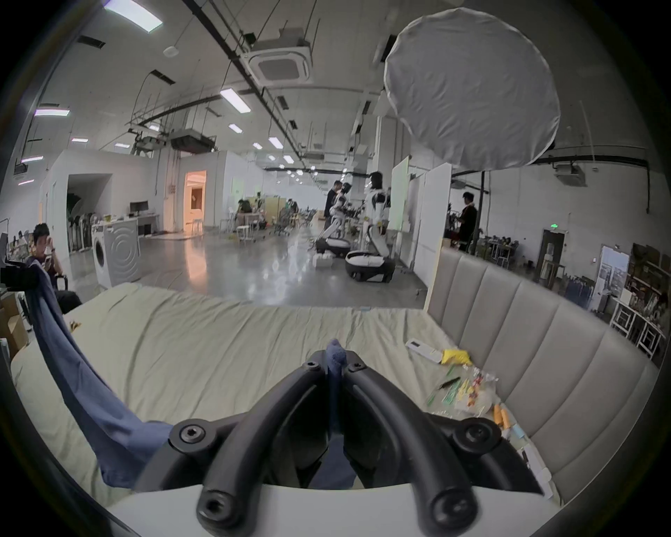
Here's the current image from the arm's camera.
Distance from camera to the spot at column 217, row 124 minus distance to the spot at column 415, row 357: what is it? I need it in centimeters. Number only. 455
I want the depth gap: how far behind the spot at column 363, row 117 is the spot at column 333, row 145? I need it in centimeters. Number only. 141
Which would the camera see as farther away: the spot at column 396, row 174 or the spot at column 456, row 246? spot at column 396, row 174
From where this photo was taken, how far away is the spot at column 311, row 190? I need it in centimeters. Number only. 664
